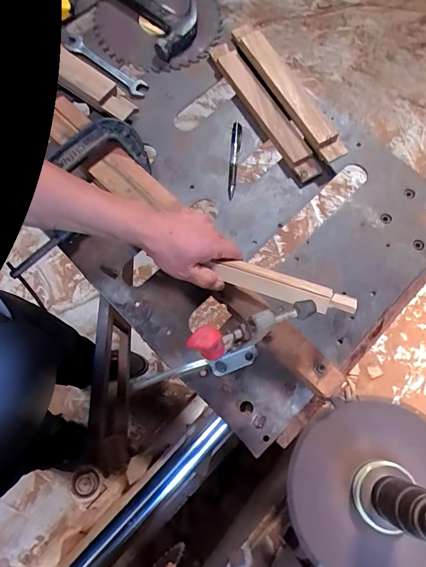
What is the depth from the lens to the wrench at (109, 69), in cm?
67.8
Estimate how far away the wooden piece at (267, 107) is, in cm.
65.4
